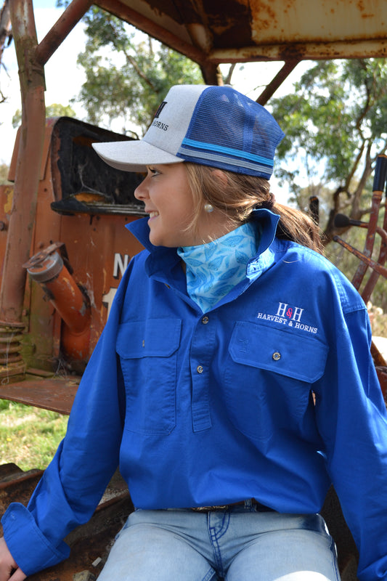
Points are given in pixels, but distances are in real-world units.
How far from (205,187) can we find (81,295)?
181cm

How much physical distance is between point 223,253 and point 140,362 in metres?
0.39

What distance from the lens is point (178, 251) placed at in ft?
5.25

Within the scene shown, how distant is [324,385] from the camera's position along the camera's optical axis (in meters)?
1.46

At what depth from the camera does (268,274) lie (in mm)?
1484

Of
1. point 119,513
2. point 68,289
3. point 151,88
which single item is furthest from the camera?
point 151,88

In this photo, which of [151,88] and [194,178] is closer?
[194,178]

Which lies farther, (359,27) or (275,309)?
(359,27)

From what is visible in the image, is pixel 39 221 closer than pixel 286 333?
No

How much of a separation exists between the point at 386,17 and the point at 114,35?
27.8 ft

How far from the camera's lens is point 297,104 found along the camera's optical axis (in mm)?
10133

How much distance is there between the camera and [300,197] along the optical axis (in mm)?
12211

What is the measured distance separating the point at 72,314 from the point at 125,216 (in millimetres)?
643

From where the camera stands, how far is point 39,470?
86.0 inches

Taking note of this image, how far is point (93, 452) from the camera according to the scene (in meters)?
1.60

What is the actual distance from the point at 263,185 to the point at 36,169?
1762mm

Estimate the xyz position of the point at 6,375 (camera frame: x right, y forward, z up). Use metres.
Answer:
(-0.98, 2.92, -0.44)

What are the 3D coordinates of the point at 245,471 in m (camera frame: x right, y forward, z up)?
(0.14, 1.45, -0.47)

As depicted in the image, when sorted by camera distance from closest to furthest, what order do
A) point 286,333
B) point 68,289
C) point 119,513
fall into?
point 286,333, point 119,513, point 68,289

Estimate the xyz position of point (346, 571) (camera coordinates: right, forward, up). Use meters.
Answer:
(0.47, 1.71, -0.87)

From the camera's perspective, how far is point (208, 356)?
1.47m

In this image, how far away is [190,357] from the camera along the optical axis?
57.7 inches

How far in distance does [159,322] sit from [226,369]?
245 millimetres
